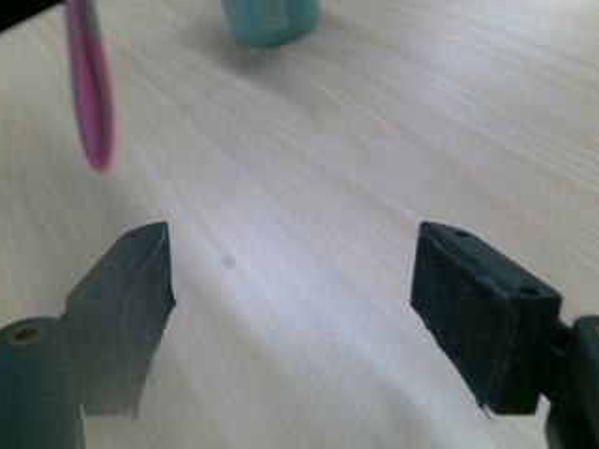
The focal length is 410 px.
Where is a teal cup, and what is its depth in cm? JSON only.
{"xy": [268, 23], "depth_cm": 26.6}
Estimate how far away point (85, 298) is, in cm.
6.8
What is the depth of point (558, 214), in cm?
17.2
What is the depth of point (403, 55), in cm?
26.0
